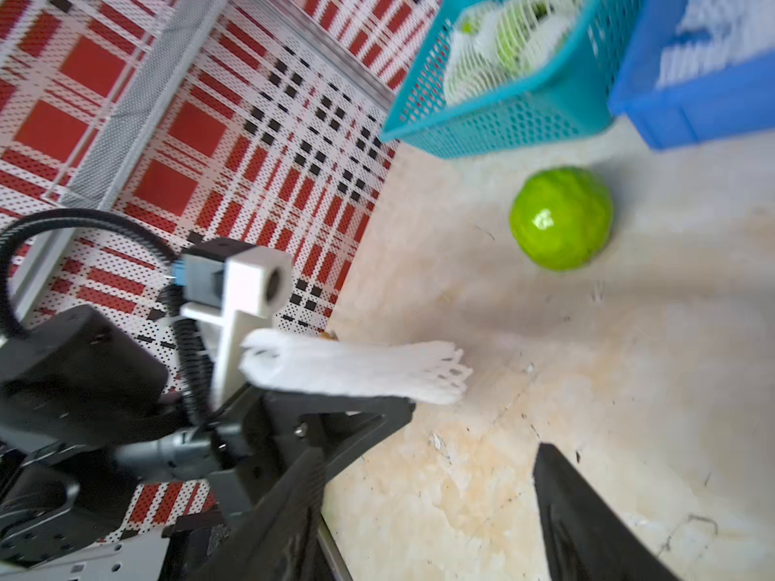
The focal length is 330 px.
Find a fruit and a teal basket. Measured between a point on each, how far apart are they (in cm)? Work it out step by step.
Fruit: at (562, 206), depth ≈ 23.0 cm
Teal basket: at (550, 107), depth ≈ 28.0 cm
Offset across the image ≈ 9.2 cm
Depth offset = 28.0 − 23.0 = 5.0 cm
Straight-line distance = √(offset across the image² + depth offset²) = √(9.2² + 5.0²) = 10.5 cm
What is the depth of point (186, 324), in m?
0.178
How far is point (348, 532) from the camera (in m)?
0.368
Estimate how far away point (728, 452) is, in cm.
16.4
